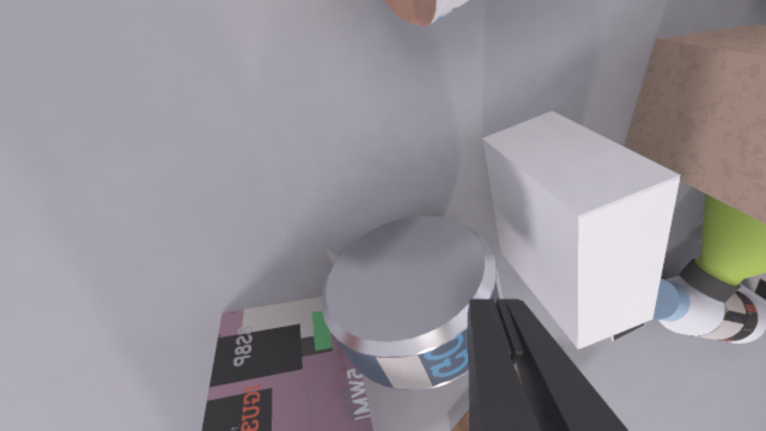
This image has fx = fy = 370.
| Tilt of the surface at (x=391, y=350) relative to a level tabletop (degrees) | 48 |
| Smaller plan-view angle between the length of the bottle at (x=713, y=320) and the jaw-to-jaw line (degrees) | 24 |
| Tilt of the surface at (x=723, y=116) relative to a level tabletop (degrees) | 90 |
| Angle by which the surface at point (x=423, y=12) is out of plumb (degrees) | 21 |
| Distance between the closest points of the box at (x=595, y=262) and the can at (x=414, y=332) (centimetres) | 2.2 |
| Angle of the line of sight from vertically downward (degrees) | 35 |
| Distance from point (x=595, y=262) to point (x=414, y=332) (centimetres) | 7.7 |
